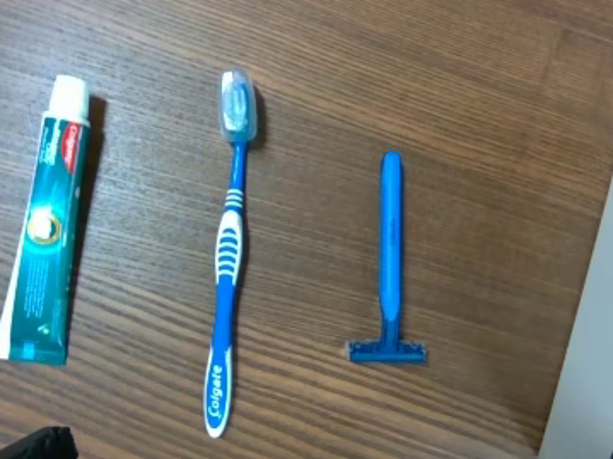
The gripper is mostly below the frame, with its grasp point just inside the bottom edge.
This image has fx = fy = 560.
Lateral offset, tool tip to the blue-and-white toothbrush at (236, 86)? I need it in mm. The horizontal offset in the image from the tool tip to the blue-and-white toothbrush at (236, 86) is 56 millimetres to the left.
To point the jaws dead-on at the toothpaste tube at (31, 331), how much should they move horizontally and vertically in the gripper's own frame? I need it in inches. The in-plane displacement from the gripper axis to the toothpaste tube at (31, 331) amounts to 6.2 inches to the left and 3.2 inches down.
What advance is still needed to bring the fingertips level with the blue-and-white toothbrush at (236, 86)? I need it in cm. The fingertips would come level with the blue-and-white toothbrush at (236, 86) after a forward move of 22.3 centimetres.
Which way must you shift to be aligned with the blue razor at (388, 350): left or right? The side of the gripper that the blue razor at (388, 350) is on is the right.
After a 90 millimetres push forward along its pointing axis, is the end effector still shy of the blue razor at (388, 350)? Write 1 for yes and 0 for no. 1
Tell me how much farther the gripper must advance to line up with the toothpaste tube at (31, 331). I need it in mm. Along where the gripper points, the separation between its tips and the toothpaste tube at (31, 331) is 160 millimetres.
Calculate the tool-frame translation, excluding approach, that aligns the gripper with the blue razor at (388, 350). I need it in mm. To line the gripper up with the blue razor at (388, 350) in its own frame, it should move 23 millimetres to the right and 100 millimetres down.
